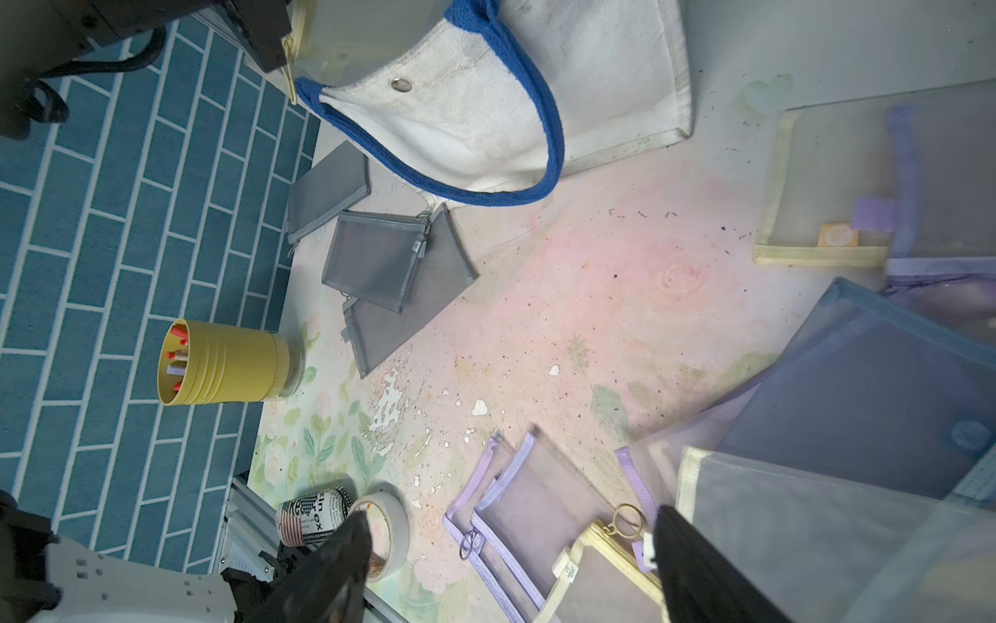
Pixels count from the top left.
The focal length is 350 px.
Prompt: Is the bag at (589, 63) sitting left or right of the fingertips?
Response: Right.

Prompt: how far ahead along the gripper direction is the bag at (589, 63)
Answer in millimeters.
Response: Roughly 227 millimeters.

